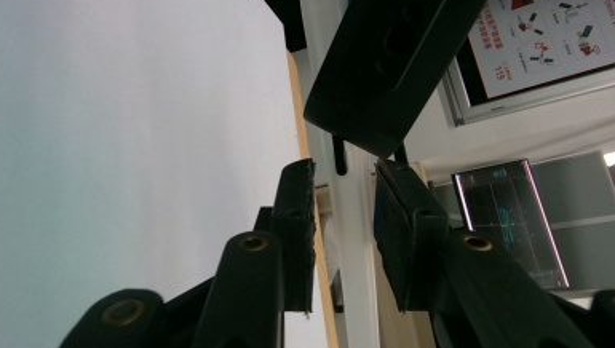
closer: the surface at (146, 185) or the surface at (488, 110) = surface at (146, 185)
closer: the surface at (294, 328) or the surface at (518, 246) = surface at (294, 328)
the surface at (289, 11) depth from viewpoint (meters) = 1.38
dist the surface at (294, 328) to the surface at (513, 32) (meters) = 1.45
